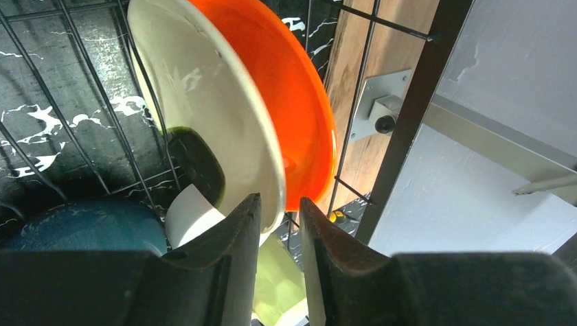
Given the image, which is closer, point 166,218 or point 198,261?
point 198,261

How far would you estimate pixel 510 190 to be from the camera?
1.645ft

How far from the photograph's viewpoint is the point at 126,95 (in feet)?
0.701

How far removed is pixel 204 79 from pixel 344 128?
0.277m

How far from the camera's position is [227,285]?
0.219 ft

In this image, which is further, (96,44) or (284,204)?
(96,44)

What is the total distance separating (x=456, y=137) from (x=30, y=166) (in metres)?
0.387

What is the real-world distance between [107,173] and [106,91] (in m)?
0.073

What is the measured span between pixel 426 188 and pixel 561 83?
0.284 m

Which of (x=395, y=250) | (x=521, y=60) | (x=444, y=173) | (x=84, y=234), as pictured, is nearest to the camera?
(x=84, y=234)

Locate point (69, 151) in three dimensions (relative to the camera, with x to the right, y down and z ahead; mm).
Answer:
(-160, -9, 211)

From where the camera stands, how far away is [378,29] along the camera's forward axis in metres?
0.326

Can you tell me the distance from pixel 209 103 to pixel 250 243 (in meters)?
0.089

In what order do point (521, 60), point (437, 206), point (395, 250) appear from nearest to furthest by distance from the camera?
point (521, 60)
point (437, 206)
point (395, 250)

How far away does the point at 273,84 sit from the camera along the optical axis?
0.531 ft

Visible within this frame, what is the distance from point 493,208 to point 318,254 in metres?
0.582

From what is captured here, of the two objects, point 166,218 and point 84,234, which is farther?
point 166,218

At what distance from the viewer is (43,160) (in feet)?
0.669

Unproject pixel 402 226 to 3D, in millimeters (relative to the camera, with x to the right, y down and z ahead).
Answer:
(274, 154, 718)

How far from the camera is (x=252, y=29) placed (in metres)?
0.146

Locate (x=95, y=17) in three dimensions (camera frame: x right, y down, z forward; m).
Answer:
(-0.116, -0.088, 0.175)

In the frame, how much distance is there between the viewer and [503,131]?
30.1 centimetres

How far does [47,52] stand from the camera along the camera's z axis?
17.1cm
